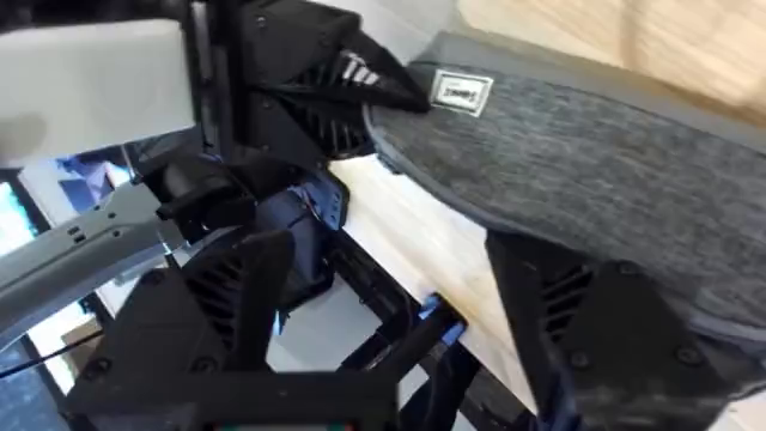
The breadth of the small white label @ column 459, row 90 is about 20 millimeters.
